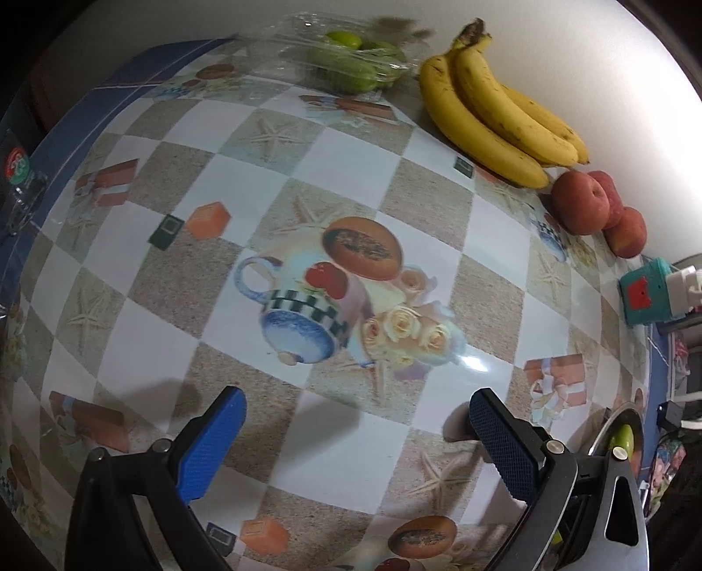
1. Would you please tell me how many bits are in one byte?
Eight bits
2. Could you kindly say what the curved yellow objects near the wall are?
Bananas
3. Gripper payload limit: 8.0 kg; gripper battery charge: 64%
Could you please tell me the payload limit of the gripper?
8.0 kg
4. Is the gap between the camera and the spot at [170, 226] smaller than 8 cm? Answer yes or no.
no
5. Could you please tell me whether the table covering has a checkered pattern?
Yes, it does.
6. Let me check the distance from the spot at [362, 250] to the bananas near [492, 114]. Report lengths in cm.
17.9 cm
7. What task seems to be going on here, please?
Possibly picking up or sorting fruit
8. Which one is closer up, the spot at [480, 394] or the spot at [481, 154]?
The spot at [480, 394] is nearer the lens.
